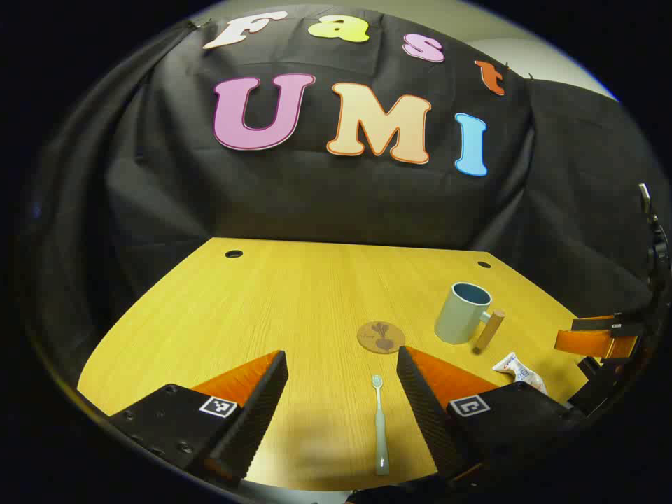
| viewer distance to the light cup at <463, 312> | 0.282 metres |
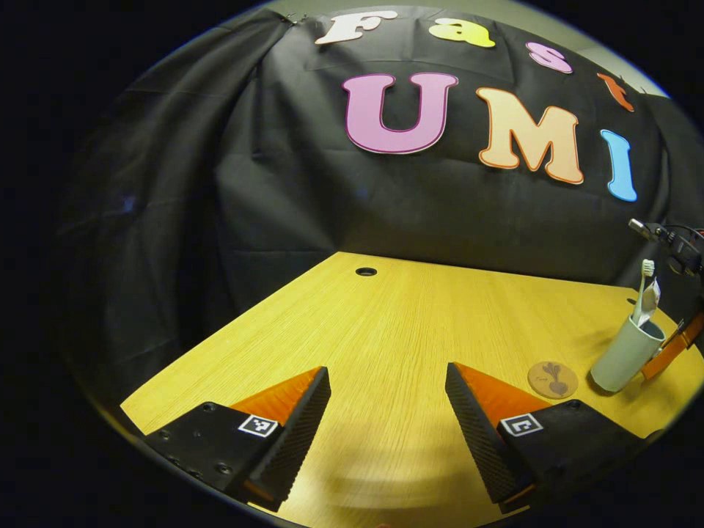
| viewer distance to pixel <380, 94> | 0.475 metres |
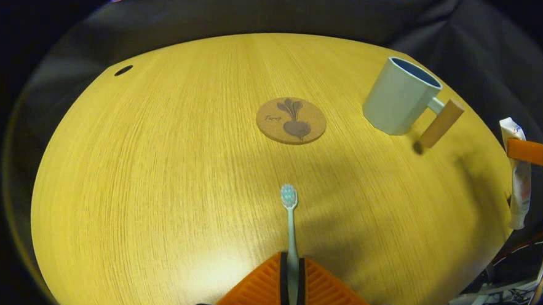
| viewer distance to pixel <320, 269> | 0.102 metres |
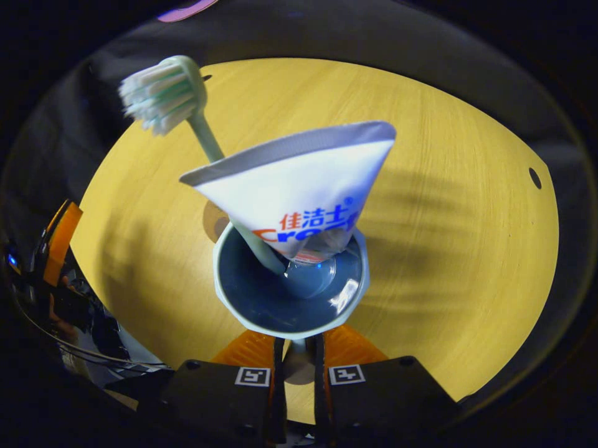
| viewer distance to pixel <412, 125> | 0.216 metres |
